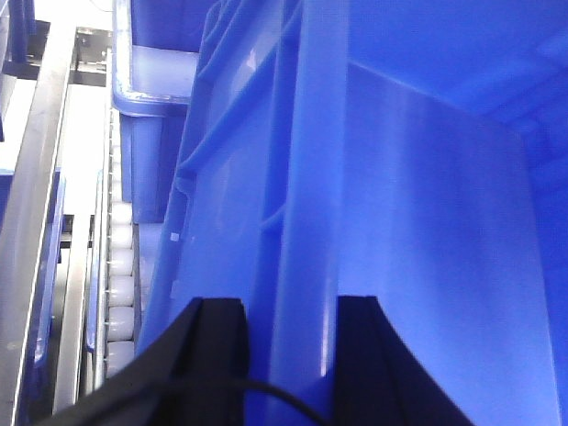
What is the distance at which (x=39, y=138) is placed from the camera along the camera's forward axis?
506 millimetres

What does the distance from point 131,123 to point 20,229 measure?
147 mm

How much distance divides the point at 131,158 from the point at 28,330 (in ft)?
0.58

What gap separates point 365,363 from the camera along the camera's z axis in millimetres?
84

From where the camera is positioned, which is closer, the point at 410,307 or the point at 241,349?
the point at 241,349

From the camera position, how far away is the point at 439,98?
1.181 feet

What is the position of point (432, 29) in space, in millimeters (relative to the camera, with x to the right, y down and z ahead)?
(99, -122, 302)

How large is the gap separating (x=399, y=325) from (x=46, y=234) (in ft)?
1.12

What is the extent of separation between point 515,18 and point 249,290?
0.899 ft

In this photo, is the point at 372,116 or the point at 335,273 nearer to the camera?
the point at 335,273

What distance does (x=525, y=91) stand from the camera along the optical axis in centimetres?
34.9

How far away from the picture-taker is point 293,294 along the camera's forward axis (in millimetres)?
95

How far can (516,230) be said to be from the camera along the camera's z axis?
14.24 inches

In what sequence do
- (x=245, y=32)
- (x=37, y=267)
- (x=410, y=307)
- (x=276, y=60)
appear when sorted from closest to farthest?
1. (x=276, y=60)
2. (x=245, y=32)
3. (x=410, y=307)
4. (x=37, y=267)

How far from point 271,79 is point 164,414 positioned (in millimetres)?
118

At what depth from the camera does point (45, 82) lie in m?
0.60

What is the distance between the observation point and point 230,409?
0.248 ft

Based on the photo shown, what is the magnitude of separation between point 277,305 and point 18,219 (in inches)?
16.63

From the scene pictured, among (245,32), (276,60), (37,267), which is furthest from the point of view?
(37,267)

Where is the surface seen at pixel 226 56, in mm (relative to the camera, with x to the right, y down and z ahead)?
(-32, -86, 246)

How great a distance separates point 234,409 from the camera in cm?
7.7

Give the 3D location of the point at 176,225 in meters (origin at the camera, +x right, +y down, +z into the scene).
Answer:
(-0.062, 0.007, 0.262)

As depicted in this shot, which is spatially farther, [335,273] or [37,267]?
[37,267]
